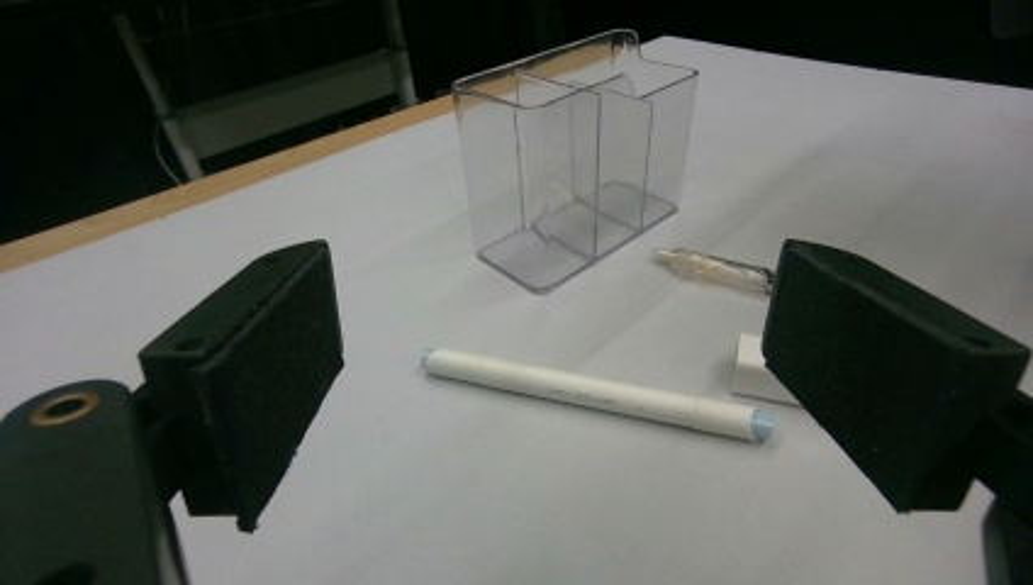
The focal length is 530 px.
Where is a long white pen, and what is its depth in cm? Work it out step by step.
Pixel: (729, 420)
Edges: (425, 358), (771, 427)
Apparent size = sqrt((771 - 425)**2 + (427 - 358)**2) = 353 px
Physical size ~ 14.5 cm
Depth = focal length * physical size / apparent size = 530 * 14.5 / 353 = 21.8 cm
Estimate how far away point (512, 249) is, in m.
0.285
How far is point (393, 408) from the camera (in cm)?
23.2
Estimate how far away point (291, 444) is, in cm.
8.2
